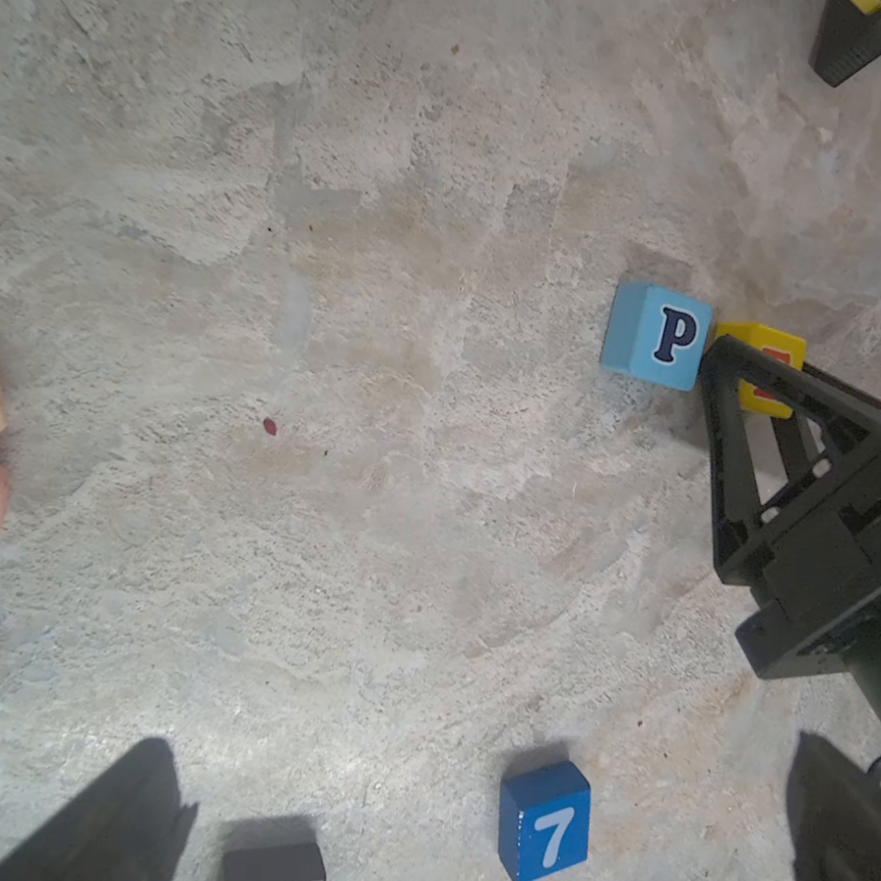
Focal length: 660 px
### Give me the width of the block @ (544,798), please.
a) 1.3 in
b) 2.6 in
a

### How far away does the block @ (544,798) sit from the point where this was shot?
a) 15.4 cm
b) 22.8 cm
b

